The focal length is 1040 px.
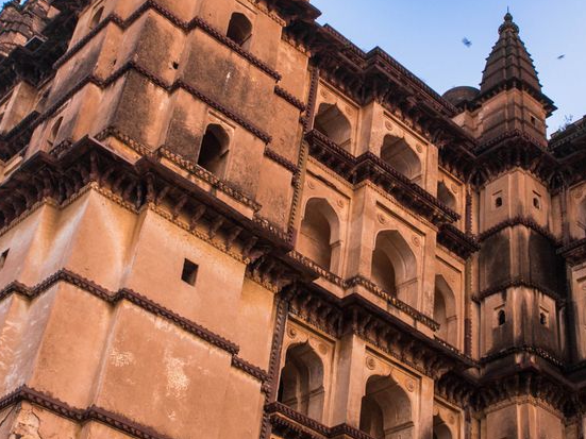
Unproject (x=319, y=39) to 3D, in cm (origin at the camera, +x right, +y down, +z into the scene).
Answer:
(62, -420, 2394)

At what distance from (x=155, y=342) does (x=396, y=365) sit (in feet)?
21.5

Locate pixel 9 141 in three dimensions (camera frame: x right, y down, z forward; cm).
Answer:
(-661, -183, 2426)

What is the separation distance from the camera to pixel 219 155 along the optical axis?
796 inches

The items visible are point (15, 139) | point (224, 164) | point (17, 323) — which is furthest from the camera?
point (15, 139)

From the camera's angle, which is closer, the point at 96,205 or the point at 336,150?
the point at 96,205

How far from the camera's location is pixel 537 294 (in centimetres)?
2403

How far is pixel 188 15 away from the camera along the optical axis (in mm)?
21260

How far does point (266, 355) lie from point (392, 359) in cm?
365

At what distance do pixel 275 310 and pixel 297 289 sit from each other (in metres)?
0.65

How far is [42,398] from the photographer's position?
599 inches

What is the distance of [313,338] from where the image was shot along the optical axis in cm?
2062

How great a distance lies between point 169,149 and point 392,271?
24.6 ft

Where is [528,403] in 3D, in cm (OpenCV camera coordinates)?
(498, 388, 2208)

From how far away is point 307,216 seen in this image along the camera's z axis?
75.2 feet

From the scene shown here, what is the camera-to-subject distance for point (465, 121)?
29.3 metres

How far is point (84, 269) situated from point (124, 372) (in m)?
1.84

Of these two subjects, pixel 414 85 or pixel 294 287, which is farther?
pixel 414 85

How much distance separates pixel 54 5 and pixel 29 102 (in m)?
2.78

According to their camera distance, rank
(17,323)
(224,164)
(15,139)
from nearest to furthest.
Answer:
(17,323), (224,164), (15,139)

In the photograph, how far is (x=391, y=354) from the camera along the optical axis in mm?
21407

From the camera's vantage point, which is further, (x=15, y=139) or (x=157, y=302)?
(x=15, y=139)

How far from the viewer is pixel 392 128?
2513 centimetres
